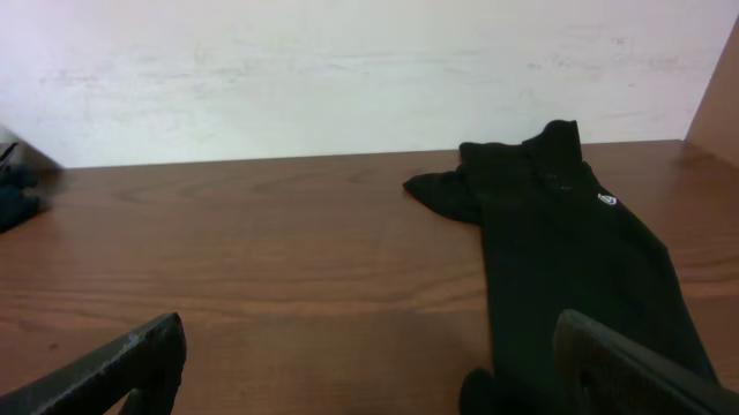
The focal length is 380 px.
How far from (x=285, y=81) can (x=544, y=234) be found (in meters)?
0.411

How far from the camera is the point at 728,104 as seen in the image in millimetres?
549

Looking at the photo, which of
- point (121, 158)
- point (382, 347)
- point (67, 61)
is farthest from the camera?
point (121, 158)

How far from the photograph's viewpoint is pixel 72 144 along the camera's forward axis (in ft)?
1.982

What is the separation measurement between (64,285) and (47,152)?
368 mm

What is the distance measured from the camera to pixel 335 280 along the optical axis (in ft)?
1.186

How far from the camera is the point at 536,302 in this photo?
319mm

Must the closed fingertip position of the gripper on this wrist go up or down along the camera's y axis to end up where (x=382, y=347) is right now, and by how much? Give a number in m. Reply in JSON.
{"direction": "down", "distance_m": 0.076}

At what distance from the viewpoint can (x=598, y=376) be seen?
78mm

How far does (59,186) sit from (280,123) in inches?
13.59

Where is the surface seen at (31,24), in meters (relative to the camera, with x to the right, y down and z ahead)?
(-0.461, -0.250, 0.512)

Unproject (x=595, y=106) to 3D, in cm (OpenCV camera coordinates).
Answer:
(36.3, -15.8, 58.9)

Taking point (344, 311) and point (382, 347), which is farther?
point (344, 311)

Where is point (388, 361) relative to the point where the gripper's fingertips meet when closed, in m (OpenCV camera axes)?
(0.017, 0.083, 0.187)

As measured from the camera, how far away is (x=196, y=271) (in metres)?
0.380

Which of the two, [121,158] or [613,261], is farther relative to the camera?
[121,158]

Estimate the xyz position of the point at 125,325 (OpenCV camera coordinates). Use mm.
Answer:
(-208, 104, 321)

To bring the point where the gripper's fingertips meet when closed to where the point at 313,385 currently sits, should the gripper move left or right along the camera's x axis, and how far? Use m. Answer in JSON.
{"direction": "left", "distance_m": 0.038}

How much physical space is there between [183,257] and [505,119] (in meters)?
0.502

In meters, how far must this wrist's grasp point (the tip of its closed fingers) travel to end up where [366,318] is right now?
0.232

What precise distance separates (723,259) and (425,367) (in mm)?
327

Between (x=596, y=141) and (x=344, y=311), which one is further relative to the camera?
(x=596, y=141)

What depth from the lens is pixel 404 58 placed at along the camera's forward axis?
0.545 m

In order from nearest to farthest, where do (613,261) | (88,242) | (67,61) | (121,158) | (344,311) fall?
1. (344,311)
2. (613,261)
3. (88,242)
4. (67,61)
5. (121,158)

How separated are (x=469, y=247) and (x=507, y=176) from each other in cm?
15.4

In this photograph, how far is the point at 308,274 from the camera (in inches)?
14.56

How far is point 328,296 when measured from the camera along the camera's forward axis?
1.127 feet
